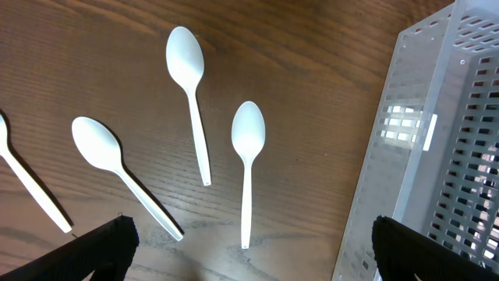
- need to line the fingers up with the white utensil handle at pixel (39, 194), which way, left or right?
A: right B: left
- B
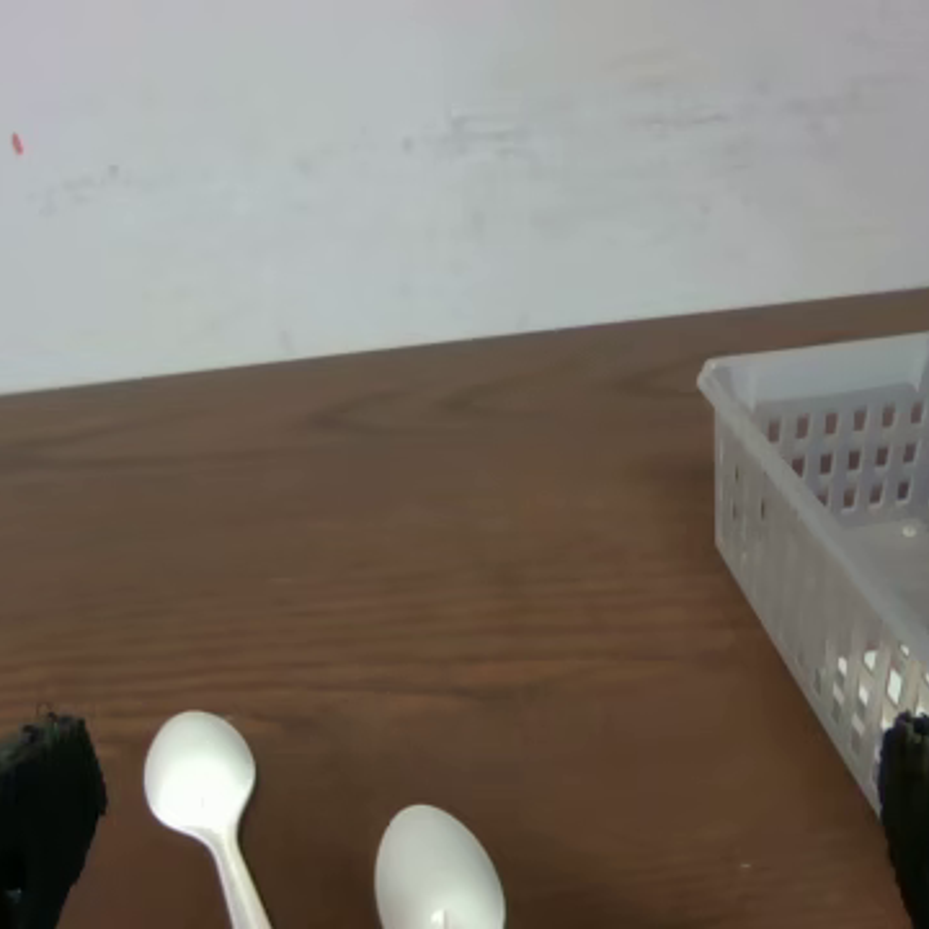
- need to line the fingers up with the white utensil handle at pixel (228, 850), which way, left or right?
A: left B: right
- A
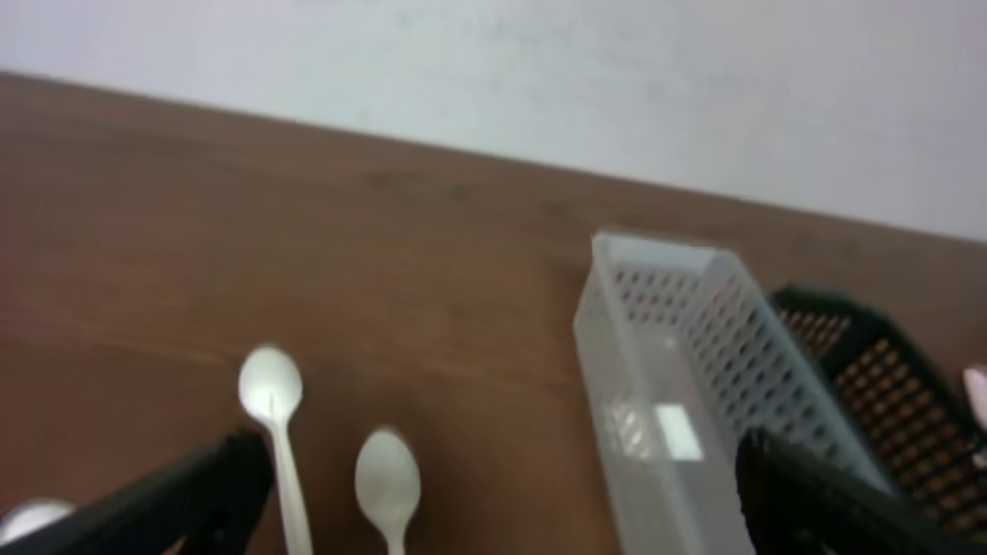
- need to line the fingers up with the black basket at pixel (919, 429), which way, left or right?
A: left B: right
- B
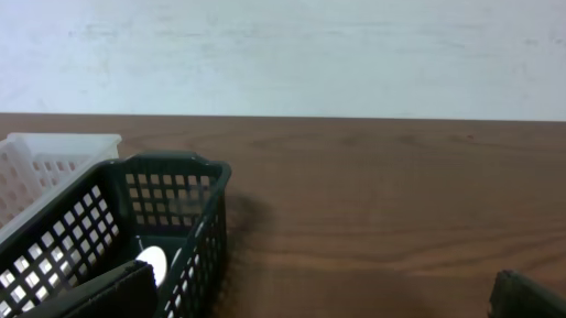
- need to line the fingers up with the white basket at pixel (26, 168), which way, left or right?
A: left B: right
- A
